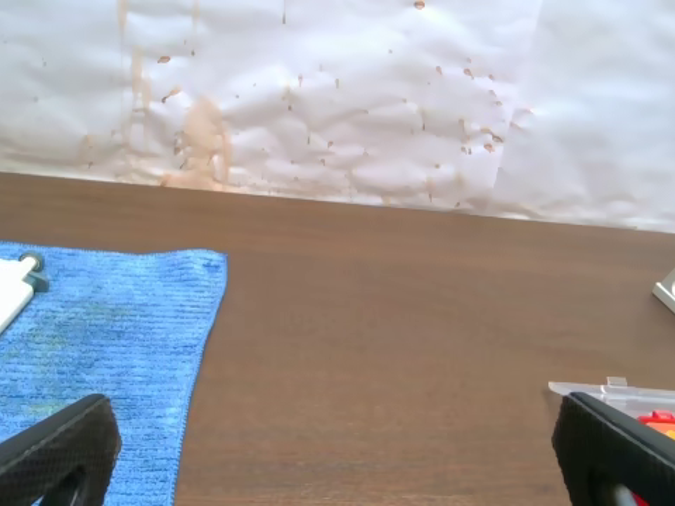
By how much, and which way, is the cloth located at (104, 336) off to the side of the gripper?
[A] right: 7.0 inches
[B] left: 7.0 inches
[B] left: 7.0 inches
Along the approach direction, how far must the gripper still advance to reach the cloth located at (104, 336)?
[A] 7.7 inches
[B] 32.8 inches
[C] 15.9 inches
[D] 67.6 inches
[A] 7.7 inches
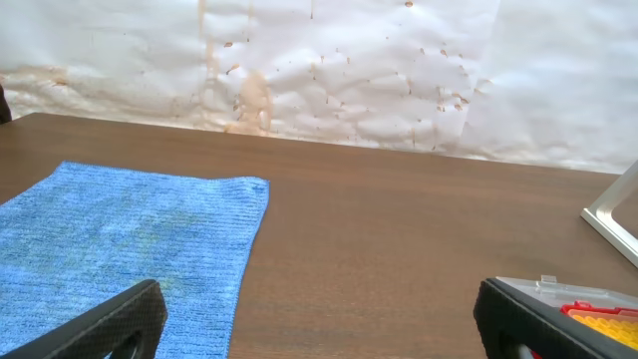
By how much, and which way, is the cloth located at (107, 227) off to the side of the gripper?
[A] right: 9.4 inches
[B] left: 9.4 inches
[B] left: 9.4 inches
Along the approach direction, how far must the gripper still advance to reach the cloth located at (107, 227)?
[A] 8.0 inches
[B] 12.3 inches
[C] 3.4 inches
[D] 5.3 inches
[A] 8.0 inches
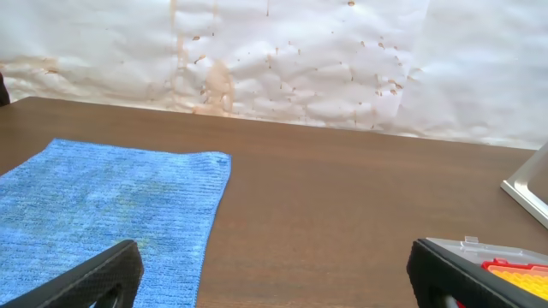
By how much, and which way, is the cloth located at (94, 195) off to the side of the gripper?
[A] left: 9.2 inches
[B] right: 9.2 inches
[A] left: 9.2 inches
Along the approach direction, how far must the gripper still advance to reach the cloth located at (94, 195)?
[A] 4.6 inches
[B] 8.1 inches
[B] 8.1 inches
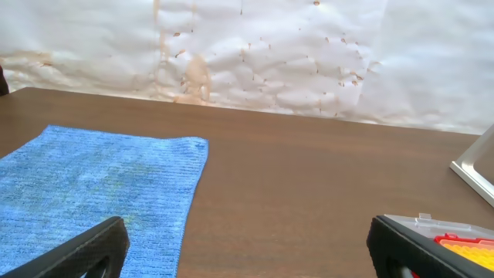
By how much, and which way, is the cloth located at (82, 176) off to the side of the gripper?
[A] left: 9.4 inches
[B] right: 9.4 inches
[A] left: 9.4 inches
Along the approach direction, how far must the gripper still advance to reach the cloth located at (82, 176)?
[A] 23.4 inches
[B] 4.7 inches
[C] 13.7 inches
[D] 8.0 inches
[D] 8.0 inches
